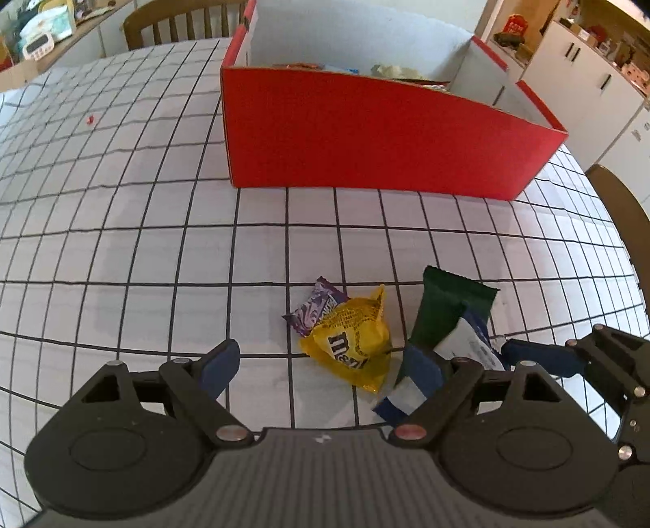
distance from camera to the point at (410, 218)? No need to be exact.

0.24 m.

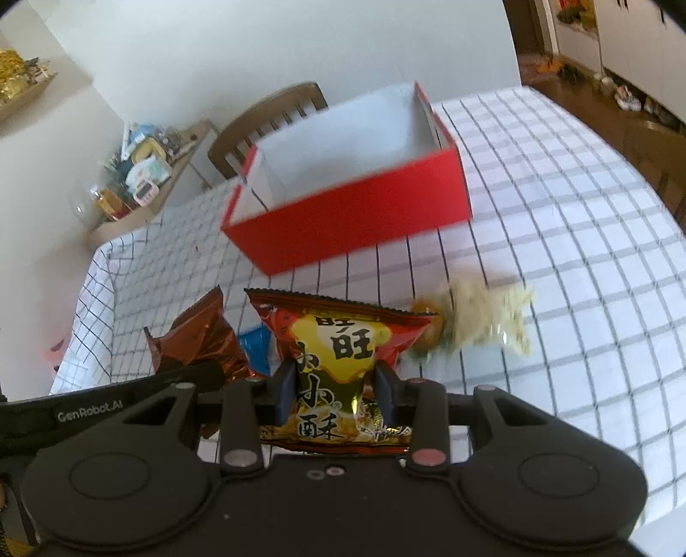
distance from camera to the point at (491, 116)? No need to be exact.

0.44 m.

